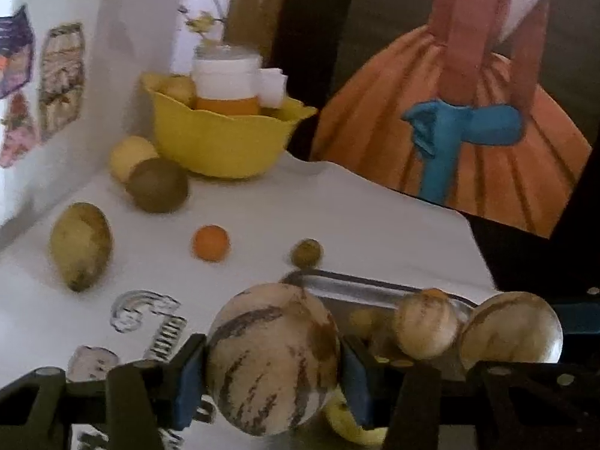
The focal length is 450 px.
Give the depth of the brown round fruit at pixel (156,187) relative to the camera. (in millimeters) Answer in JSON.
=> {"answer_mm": 427}
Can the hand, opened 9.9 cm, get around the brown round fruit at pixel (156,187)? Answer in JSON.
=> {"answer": true}
